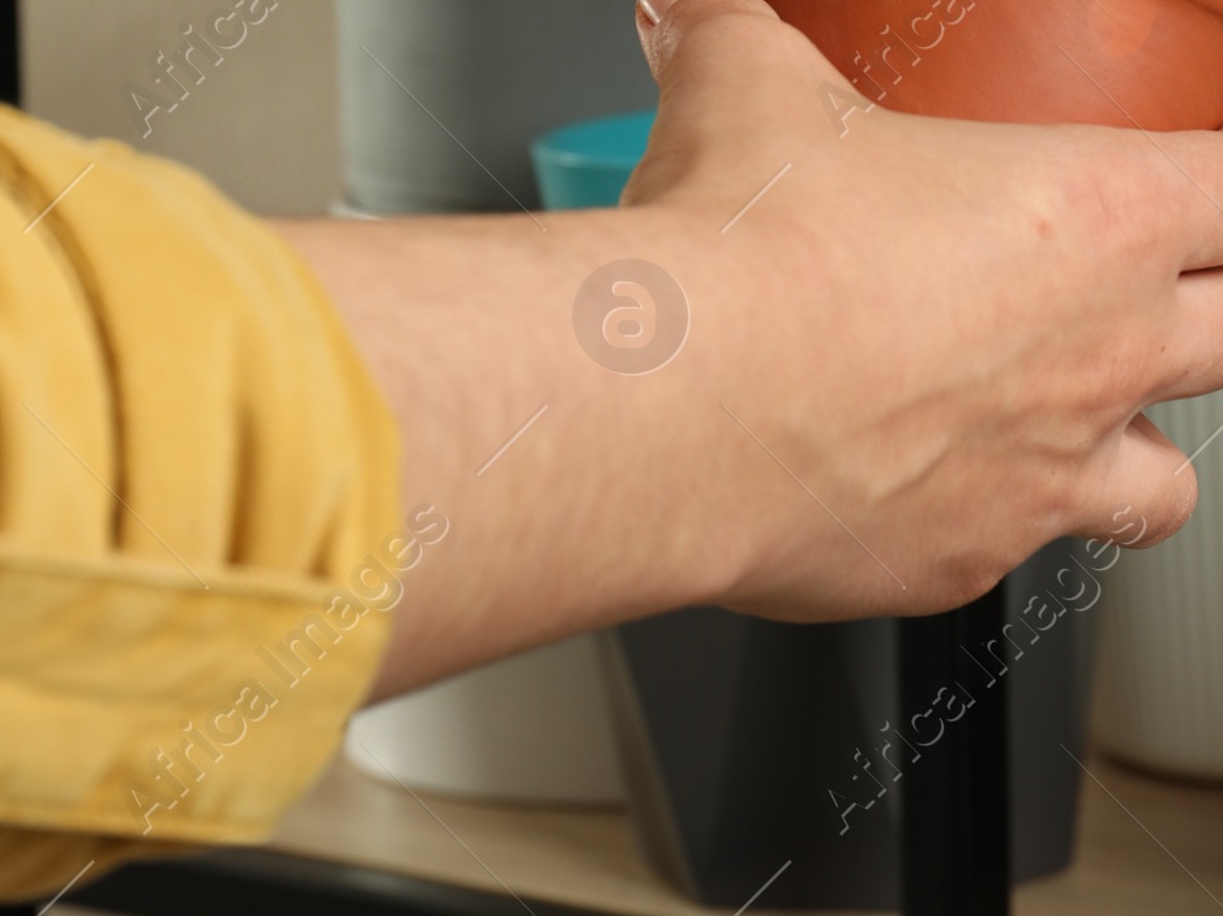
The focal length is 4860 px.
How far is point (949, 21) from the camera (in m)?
0.916
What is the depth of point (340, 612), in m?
0.736
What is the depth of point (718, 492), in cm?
80.2
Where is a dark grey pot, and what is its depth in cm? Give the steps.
Position in the image: (833, 744)
Edge pixels: (625, 780), (1083, 700)
Apparent size = √((1083 - 625)² + (780 - 700)²) = 465 px
True size ≈ 11.0 cm
Distance = focal length · true size / apparent size = 4860 · 11.0 / 465 = 115.0 cm
